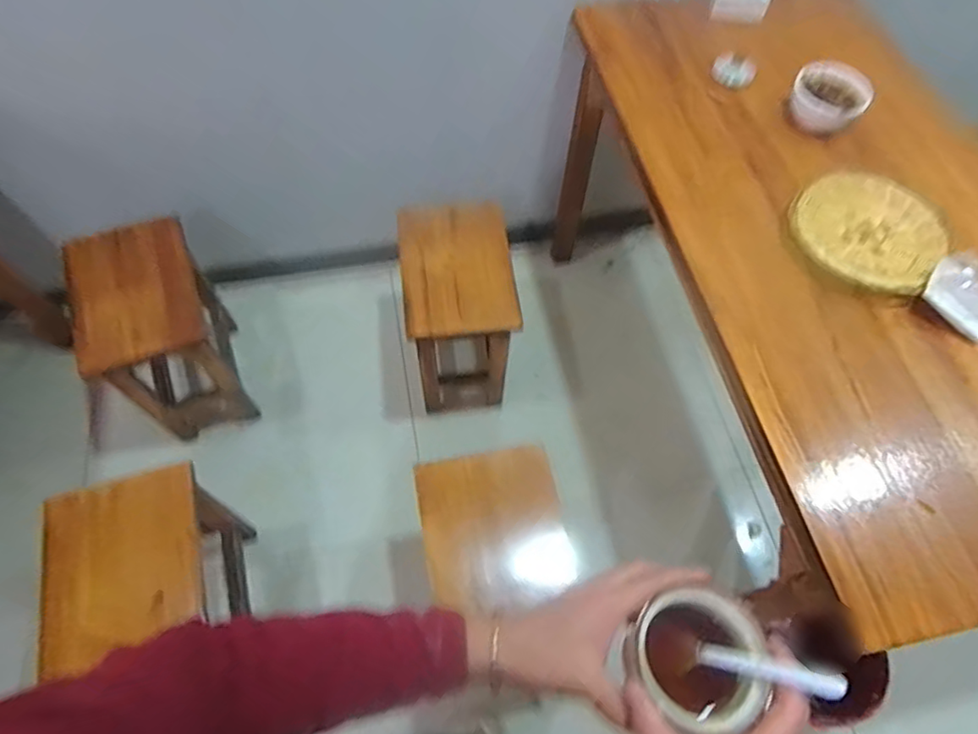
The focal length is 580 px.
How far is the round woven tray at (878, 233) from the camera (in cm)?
89.5
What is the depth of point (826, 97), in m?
0.97
